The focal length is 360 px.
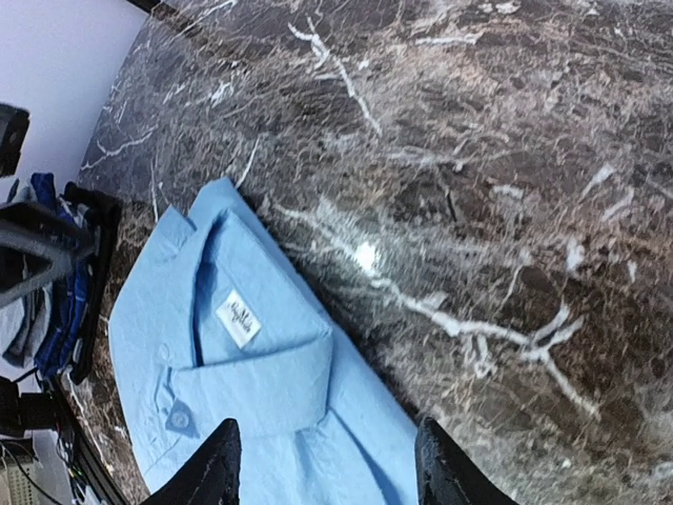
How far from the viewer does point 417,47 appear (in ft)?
0.68

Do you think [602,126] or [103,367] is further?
[103,367]

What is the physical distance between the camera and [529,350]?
14.7 cm

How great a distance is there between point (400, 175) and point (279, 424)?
0.504ft

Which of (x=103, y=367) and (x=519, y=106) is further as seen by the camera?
(x=103, y=367)

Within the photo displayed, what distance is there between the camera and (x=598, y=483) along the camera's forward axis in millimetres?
112

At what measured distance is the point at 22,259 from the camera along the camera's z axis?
192 millimetres

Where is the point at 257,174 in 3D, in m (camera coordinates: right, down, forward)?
(-0.053, -0.060, 0.265)

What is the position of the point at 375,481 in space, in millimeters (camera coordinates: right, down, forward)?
(24, 114, 154)

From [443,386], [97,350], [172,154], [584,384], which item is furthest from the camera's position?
[97,350]

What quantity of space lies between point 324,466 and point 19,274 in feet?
0.78

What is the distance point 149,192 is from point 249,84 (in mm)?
162

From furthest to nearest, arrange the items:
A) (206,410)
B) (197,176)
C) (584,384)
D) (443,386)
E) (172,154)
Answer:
(172,154), (197,176), (206,410), (443,386), (584,384)

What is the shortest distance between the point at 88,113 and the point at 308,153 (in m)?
0.56

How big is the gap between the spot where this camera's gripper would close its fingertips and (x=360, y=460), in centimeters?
8.8

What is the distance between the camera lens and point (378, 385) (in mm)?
175

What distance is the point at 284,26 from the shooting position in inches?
11.35

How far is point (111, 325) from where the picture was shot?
299 mm

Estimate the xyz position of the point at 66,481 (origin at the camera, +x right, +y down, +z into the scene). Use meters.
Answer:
(-0.446, 0.390, 0.418)

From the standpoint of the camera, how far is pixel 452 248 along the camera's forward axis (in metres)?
0.18

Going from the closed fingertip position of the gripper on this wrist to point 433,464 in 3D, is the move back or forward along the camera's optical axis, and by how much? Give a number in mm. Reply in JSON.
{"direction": "back", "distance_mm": 19}

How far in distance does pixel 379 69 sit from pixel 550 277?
0.557ft

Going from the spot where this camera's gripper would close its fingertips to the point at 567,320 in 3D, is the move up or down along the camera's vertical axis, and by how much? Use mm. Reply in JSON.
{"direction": "up", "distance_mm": 21}

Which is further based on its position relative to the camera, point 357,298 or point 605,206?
point 357,298

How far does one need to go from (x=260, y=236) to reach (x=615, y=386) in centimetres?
21.9

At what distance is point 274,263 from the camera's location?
20.8cm

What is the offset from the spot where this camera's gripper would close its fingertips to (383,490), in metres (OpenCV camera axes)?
(0.028, 0.066, 0.058)
